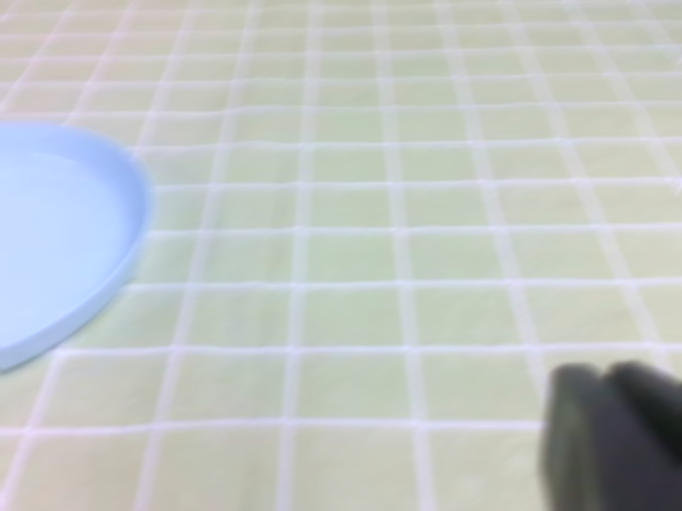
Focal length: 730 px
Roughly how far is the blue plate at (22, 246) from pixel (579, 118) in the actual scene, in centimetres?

about 30.1cm

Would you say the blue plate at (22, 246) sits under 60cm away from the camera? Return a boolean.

true

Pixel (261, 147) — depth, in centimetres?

about 39.5cm

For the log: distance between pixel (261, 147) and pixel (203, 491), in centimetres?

about 20.6cm

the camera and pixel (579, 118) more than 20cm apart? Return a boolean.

true

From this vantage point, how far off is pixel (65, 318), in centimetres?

about 28.3cm

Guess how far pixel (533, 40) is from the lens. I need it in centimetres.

about 49.3cm

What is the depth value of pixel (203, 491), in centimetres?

about 24.2cm

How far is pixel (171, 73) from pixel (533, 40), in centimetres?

about 23.4cm

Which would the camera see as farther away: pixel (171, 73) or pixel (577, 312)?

pixel (171, 73)

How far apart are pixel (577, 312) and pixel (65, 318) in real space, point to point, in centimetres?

about 20.7cm

